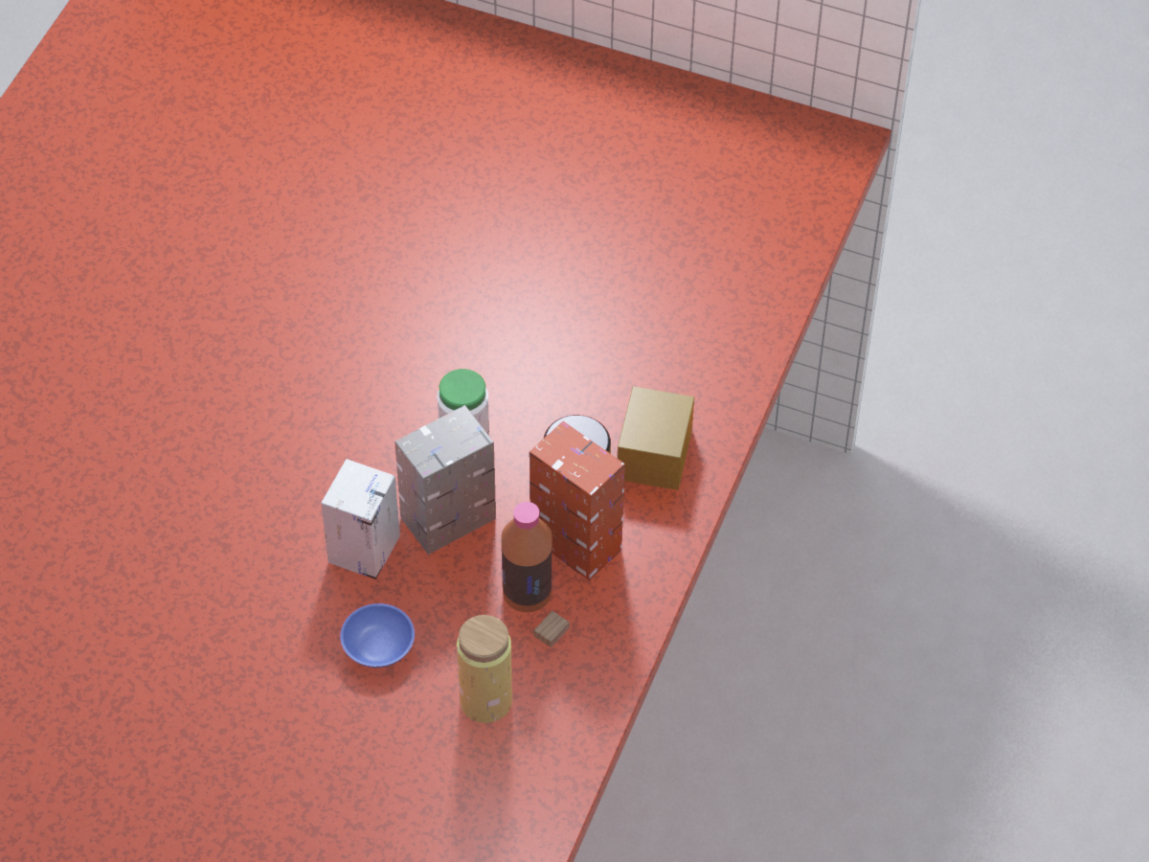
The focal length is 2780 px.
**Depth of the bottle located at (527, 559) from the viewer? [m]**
~3.27m.

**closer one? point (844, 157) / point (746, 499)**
Point (844, 157).

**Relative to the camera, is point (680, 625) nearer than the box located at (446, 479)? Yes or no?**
No.

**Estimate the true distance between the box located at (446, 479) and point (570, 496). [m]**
~0.15m.

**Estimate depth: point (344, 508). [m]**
~3.29m.

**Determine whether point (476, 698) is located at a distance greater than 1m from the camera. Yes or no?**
Yes.

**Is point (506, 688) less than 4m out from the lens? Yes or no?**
Yes.

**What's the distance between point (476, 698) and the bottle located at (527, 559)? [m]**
~0.18m.

